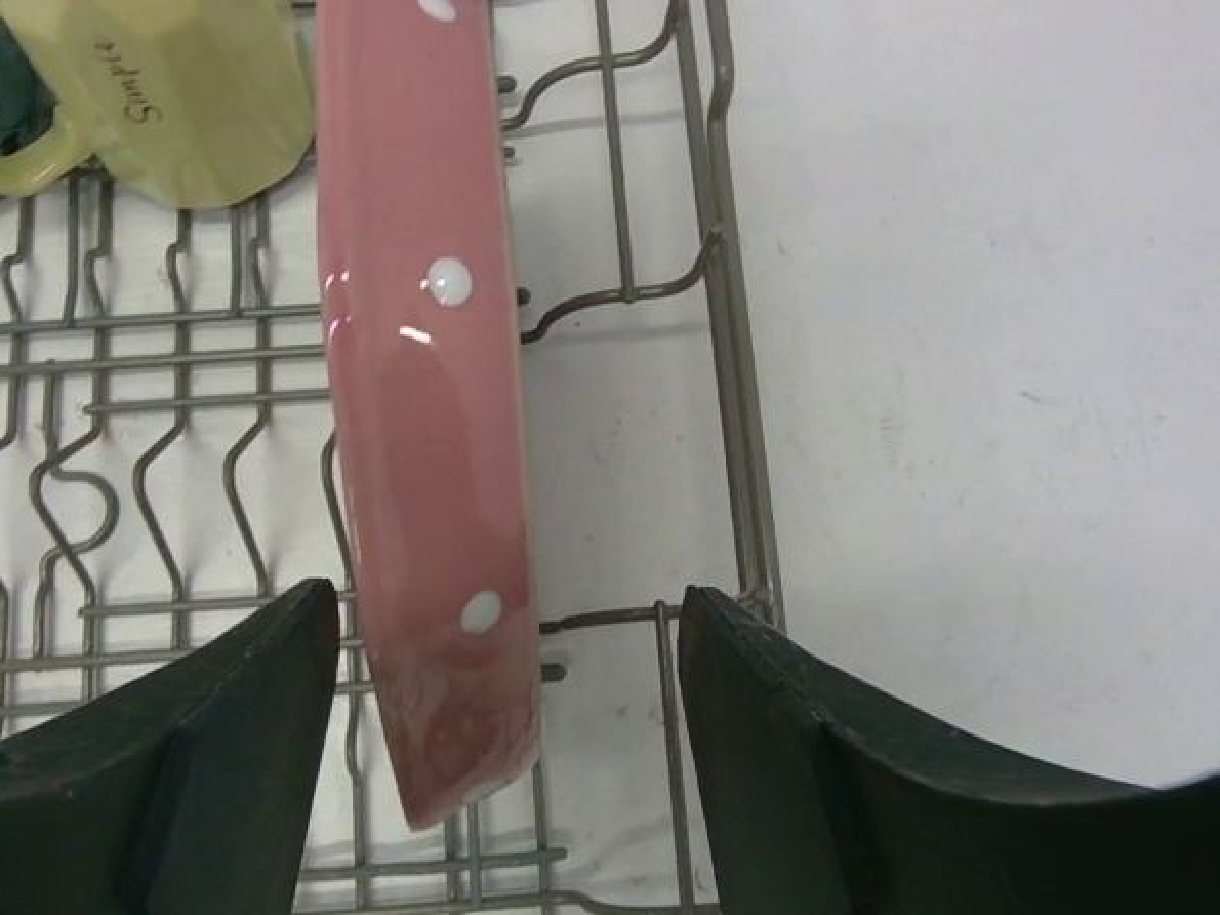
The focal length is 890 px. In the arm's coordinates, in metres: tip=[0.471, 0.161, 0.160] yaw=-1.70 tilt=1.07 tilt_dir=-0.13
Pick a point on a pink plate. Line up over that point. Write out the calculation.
Pink plate: at (413, 189)
Going straight down, the gripper lands at: (506, 599)
Error right in the picture ≈ -0.013 m
Error up in the picture ≈ 0.054 m
Picture right, in the arm's axes = (cos(yaw), sin(yaw)) = (cos(-1.70), sin(-1.70)) = (-0.129, -0.992)
Picture up, in the arm's axes = (-sin(yaw), cos(yaw)) = (0.992, -0.129)
Move = error right * picture right + error up * picture up = -0.013 * (-0.129, -0.992) + 0.054 * (0.992, -0.129) = (0.055, 0.006) m
Target = tip + move = (0.471, 0.161) + (0.055, 0.006) = (0.526, 0.167) m
Distance to move = sqrt(0.055^2 + 0.006^2) = 0.055 m
Lined up already (within 0.02 m)? 0.055 >= 0.02, so no
